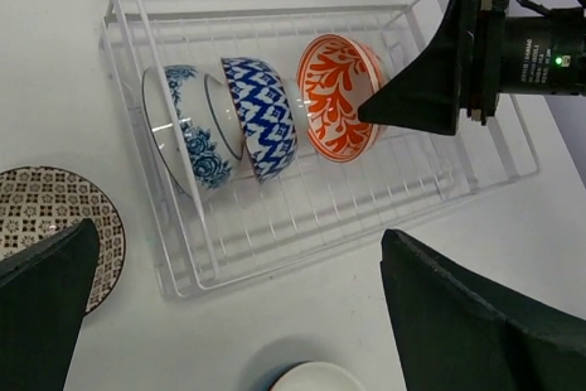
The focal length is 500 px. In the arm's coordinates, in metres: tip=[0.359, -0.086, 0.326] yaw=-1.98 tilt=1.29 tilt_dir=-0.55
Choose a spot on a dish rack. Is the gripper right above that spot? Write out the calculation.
Dish rack: at (235, 266)
Going straight down, the gripper lands at: (89, 322)
Offset right in the picture: about 0.131 m
Offset up in the picture: about 0.061 m
Picture right, in the arm's axes = (cos(yaw), sin(yaw)) = (cos(-1.98), sin(-1.98)) = (-0.398, -0.917)
Picture up, in the arm's axes = (-sin(yaw), cos(yaw)) = (0.917, -0.398)
Move = offset right * picture right + offset up * picture up = 0.131 * (-0.398, -0.917) + 0.061 * (0.917, -0.398) = (0.004, -0.144) m
Goal = tip + move = (0.359, -0.086) + (0.004, -0.144) = (0.363, -0.230) m
Distance to move = sqrt(0.004^2 + (-0.144)^2) = 0.144 m
Lined up (within 0.02 m)? 0.144 >= 0.02, so no
